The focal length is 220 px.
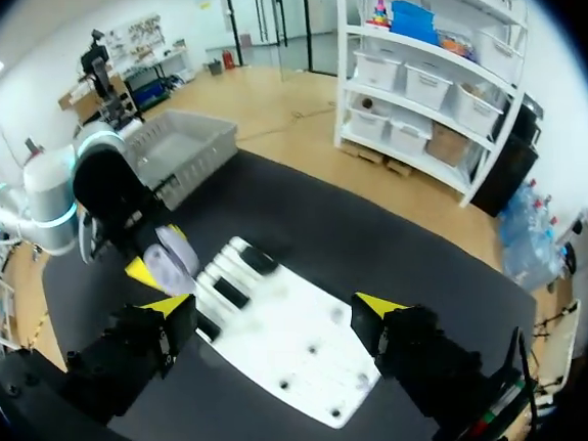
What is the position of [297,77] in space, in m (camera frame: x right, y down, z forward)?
(0.077, -2.224, 2.833)

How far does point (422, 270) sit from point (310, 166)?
1382 mm

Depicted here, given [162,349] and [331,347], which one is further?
[331,347]

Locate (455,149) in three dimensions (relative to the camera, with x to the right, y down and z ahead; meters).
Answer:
(1.194, -0.514, 1.199)

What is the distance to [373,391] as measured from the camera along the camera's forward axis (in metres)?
0.206

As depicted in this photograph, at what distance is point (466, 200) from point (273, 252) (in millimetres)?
1652

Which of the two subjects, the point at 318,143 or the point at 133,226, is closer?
the point at 133,226

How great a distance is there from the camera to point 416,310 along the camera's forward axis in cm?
7.2

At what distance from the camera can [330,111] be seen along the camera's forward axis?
2.108 meters

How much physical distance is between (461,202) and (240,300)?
5.675 ft

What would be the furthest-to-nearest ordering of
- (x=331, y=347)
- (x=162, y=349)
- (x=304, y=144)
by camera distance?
(x=304, y=144)
(x=331, y=347)
(x=162, y=349)

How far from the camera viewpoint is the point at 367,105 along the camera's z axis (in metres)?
1.239

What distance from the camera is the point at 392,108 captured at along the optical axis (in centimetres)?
131.4

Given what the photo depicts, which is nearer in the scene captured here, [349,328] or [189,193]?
[349,328]

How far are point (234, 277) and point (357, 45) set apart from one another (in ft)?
6.284

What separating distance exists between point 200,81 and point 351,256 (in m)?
4.324

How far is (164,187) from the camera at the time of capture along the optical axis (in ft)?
1.141

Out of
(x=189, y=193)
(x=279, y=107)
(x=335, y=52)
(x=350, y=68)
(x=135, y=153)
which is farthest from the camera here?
(x=335, y=52)

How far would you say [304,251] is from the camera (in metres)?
0.336

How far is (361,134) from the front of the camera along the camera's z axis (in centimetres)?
151.5

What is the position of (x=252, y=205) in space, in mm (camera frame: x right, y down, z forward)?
(-77, -28, 393)

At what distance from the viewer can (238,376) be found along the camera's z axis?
0.743 feet

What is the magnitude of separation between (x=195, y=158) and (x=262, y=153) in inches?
54.68
